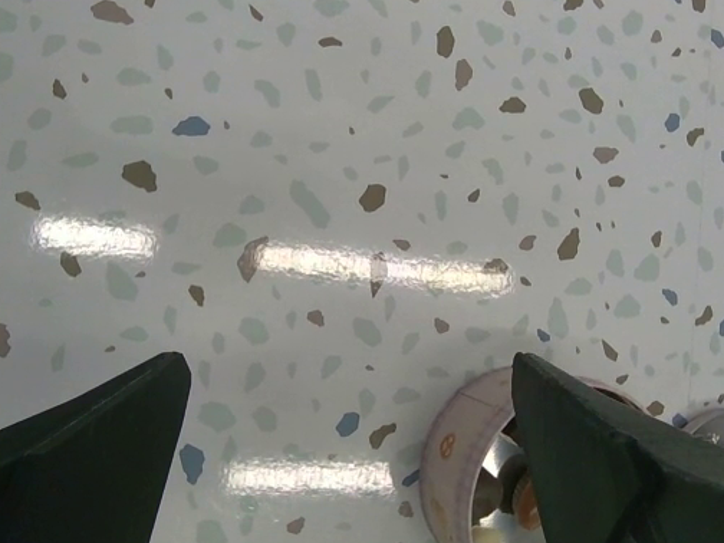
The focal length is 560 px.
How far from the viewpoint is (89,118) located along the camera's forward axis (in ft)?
0.979

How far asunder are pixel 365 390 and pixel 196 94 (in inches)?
7.66

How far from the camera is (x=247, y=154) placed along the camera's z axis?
1.047 feet

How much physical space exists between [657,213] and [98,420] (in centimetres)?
39.6

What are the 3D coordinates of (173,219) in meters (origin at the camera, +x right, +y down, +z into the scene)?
(-0.103, -0.029, 0.308)

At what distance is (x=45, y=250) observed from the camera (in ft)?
0.955

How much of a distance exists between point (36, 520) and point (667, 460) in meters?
0.091

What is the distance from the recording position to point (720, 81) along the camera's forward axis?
1.351 ft

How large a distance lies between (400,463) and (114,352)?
0.175m

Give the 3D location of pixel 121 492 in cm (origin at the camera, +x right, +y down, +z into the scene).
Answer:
(-4.7, 4.3, 10.9)

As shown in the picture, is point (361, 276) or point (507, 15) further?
point (507, 15)

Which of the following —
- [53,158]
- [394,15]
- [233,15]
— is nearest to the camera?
[53,158]

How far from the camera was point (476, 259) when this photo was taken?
35.4 centimetres

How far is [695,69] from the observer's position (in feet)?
1.331

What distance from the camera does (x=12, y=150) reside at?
0.946ft

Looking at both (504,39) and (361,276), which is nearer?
(361,276)

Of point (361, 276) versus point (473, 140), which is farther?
point (473, 140)

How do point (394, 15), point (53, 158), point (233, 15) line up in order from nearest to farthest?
point (53, 158), point (233, 15), point (394, 15)

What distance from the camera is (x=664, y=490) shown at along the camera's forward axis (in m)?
0.071

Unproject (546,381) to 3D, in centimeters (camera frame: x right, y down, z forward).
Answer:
(4.0, 2.4, 11.9)

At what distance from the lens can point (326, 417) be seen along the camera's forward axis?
32.7cm

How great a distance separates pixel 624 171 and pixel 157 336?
323mm

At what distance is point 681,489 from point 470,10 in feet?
1.155
